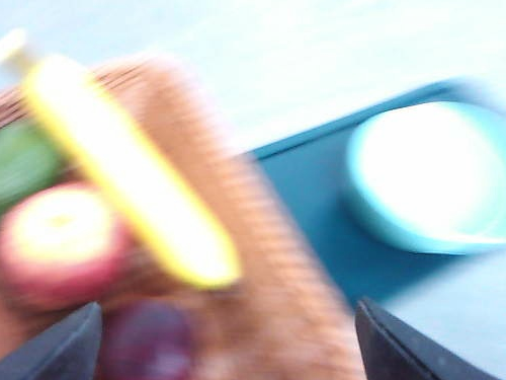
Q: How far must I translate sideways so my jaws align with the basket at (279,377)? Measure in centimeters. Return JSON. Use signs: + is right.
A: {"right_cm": 2.9}
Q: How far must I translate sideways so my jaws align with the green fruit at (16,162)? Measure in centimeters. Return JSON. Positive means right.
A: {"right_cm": -13.9}
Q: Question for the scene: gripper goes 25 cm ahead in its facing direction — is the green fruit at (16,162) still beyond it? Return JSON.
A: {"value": false}
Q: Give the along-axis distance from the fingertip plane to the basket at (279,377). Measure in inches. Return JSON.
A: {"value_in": 4.7}
